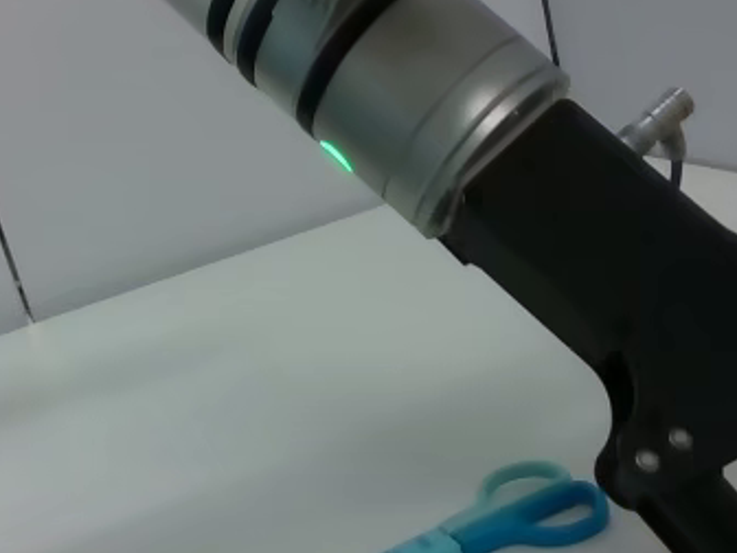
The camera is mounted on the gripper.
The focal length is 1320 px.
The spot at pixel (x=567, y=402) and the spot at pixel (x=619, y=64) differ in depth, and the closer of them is the spot at pixel (x=567, y=402).
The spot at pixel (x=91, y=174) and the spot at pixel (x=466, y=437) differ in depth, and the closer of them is the spot at pixel (x=466, y=437).
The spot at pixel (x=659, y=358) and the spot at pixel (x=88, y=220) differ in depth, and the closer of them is the spot at pixel (x=659, y=358).
